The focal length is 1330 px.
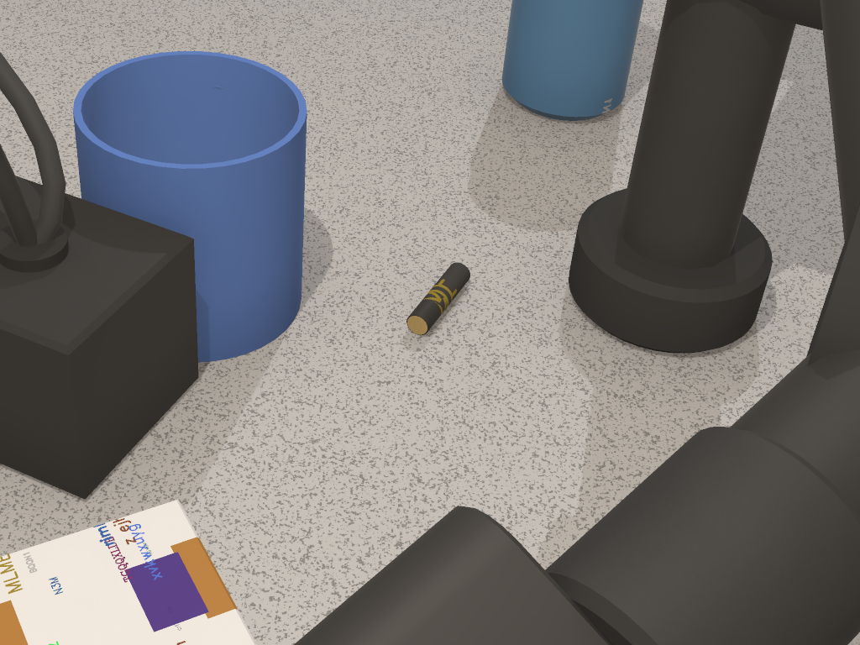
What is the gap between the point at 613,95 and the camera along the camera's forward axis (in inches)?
28.06

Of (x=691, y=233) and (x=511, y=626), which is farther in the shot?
(x=691, y=233)

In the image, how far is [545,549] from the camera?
479 mm

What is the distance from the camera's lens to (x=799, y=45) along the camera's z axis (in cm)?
81.3

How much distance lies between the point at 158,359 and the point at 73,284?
49mm

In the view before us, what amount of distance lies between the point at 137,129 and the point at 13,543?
0.615 ft

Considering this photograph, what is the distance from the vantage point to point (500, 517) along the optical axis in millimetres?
490

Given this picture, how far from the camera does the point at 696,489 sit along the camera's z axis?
29.9 cm

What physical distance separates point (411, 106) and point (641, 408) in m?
0.250

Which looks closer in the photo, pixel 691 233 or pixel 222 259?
pixel 222 259

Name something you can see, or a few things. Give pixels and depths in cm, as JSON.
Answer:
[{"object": "mug", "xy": [211, 199], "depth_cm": 49.3}]

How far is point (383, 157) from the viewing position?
67.4 cm

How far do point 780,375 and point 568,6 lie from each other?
0.737ft

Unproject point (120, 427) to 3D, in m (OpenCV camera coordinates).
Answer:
(-0.113, 0.038, 0.484)

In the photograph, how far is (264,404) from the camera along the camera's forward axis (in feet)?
1.726

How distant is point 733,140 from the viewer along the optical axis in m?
0.523

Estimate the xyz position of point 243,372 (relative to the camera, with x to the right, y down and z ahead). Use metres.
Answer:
(-0.076, 0.020, 0.540)

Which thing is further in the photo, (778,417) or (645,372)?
(645,372)
